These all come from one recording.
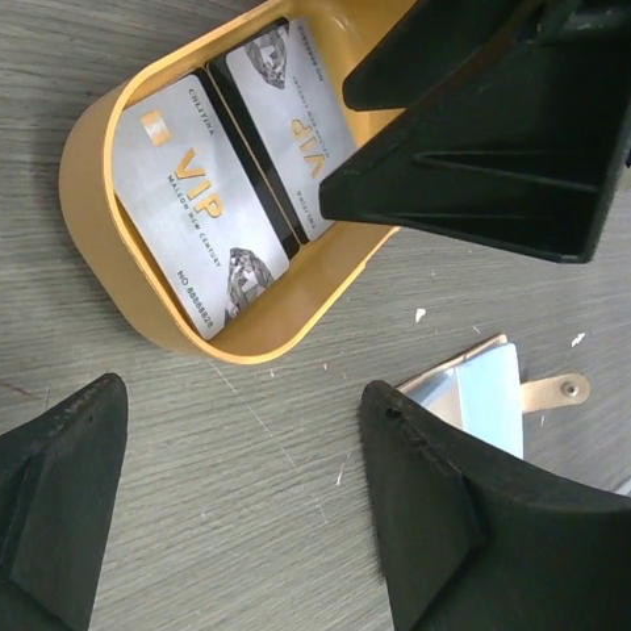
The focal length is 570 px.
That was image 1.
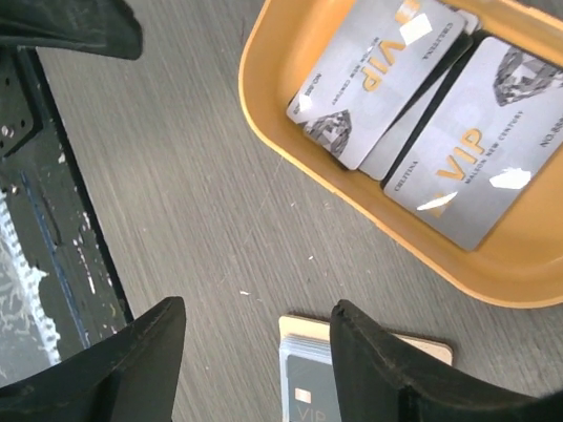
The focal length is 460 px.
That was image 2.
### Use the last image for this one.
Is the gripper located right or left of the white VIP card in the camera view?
Left

